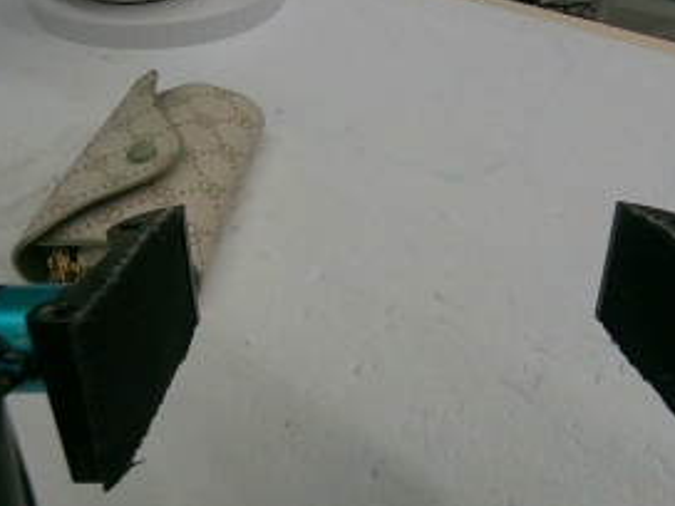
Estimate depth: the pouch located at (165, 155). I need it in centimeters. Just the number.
19.3
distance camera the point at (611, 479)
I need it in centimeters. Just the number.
14.6
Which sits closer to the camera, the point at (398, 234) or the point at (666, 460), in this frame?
point at (666, 460)
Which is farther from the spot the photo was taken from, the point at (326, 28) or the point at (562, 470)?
point at (326, 28)
